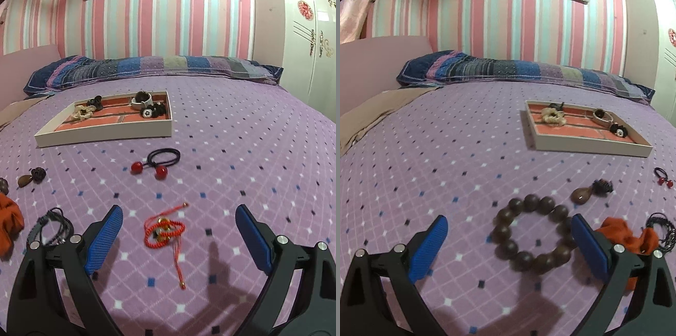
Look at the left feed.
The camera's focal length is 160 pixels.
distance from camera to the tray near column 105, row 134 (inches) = 11.6
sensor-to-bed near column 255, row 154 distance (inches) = 10.1
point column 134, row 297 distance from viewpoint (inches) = 4.0
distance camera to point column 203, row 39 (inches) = 49.1
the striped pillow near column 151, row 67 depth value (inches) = 36.8
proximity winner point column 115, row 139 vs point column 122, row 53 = point column 115, row 139
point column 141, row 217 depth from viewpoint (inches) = 6.5
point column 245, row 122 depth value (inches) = 14.3
